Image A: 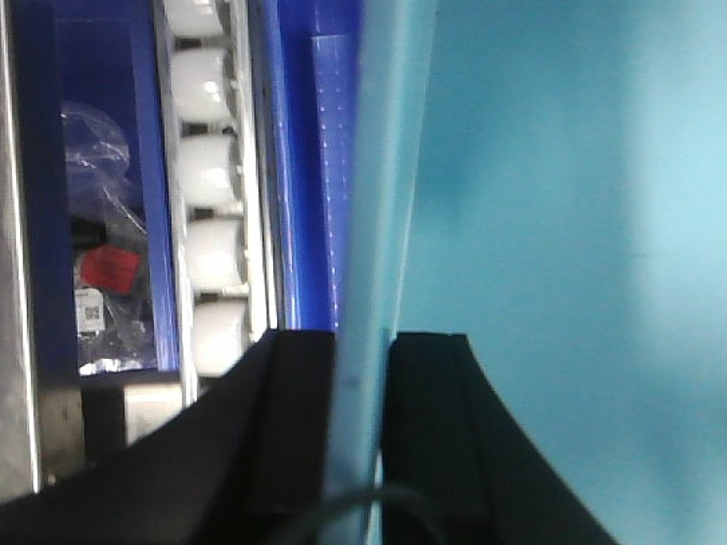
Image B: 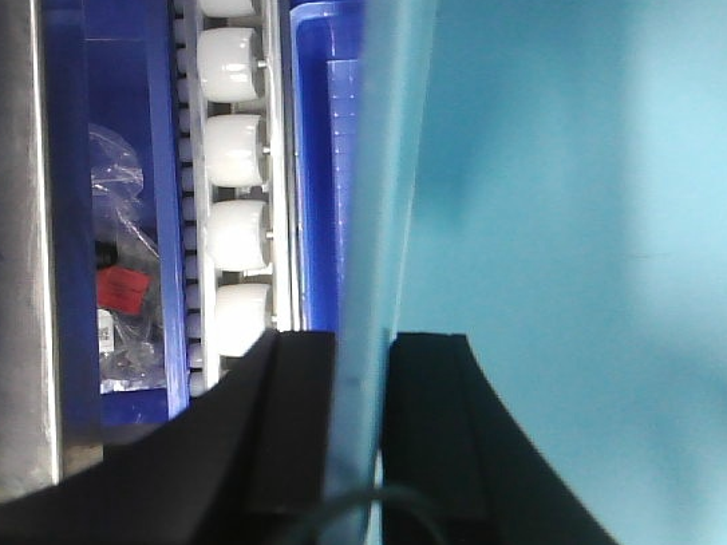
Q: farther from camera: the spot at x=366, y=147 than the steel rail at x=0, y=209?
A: No
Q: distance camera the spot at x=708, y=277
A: About 19.2 centimeters
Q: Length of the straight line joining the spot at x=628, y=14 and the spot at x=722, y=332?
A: About 9.4 centimeters
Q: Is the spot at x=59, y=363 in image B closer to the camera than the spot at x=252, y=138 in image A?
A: Yes
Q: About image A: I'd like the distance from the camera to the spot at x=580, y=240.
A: About 20.0 centimeters
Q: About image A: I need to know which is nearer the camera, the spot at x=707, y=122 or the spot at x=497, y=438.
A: The spot at x=497, y=438
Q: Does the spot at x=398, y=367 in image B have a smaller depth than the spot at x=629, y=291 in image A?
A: Yes
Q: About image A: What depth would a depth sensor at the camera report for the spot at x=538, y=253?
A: About 20.2 centimeters
